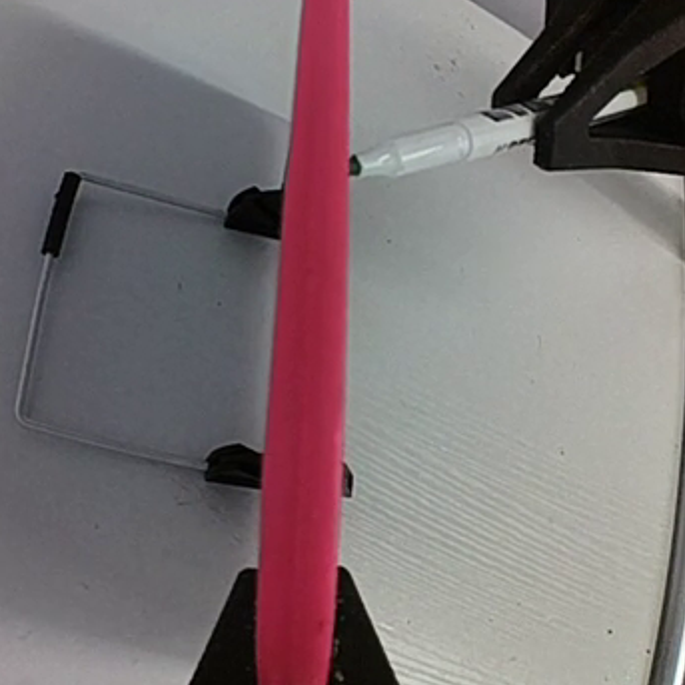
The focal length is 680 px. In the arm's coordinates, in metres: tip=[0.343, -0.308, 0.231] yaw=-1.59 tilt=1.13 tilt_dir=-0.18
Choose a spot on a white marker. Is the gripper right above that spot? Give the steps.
White marker: pixel (488, 132)
Where the gripper would land: (136, 650)
Error right in the image ~ 0.038 m
Error up in the image ~ 0.094 m
Image right, in the arm's axes = (cos(yaw), sin(yaw)) = (cos(-1.59), sin(-1.59)) = (-0.019, -1.000)
Image up, in the arm's axes = (-sin(yaw), cos(yaw)) = (1.000, -0.019)
Move = error right * image right + error up * image up = 0.038 * (-0.019, -1.000) + 0.094 * (1.000, -0.019) = (0.093, -0.040) m
Target = tip + move = (0.343, -0.308) + (0.093, -0.040) = (0.436, -0.348) m
Distance to move = sqrt(0.093**2 + (-0.040)**2) = 0.101 m
Lined up (within 0.02 m)? 0.101 >= 0.02, so no
